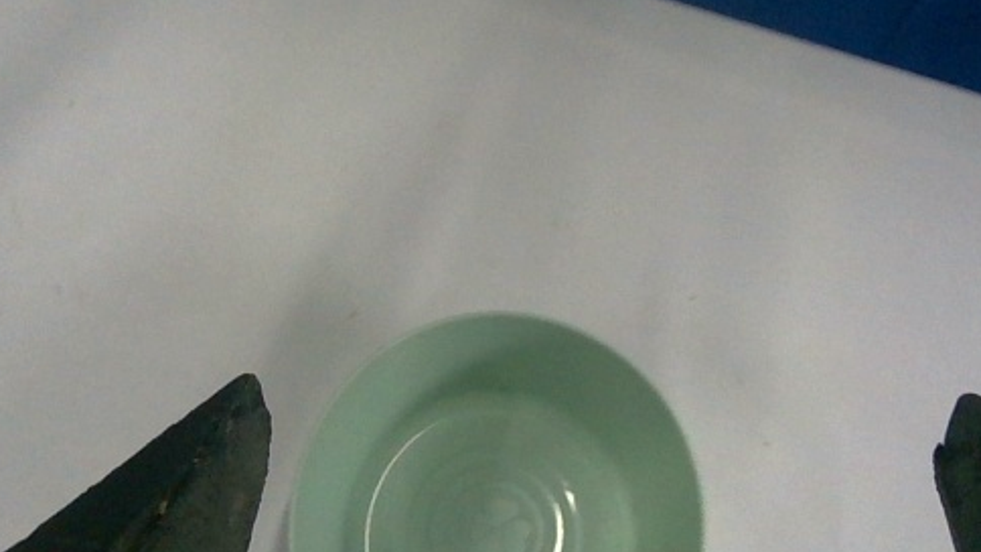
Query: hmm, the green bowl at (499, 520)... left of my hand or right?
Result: Looks like left.
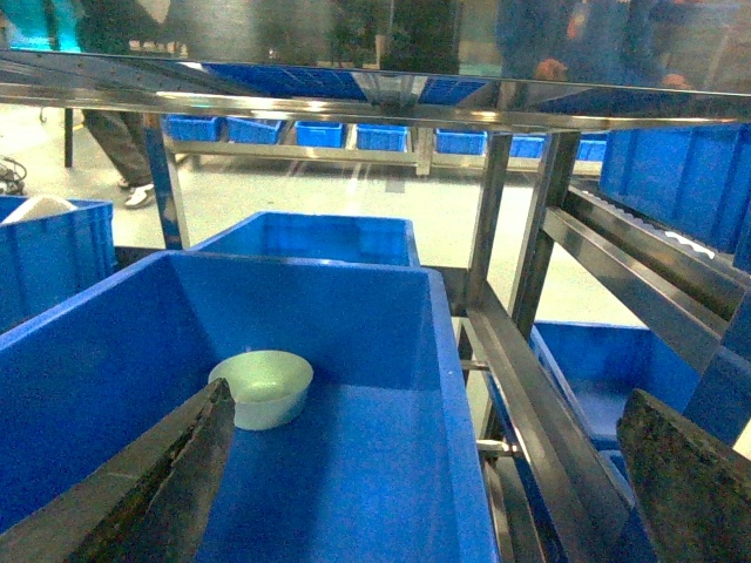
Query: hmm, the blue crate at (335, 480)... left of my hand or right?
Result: Looks like left.
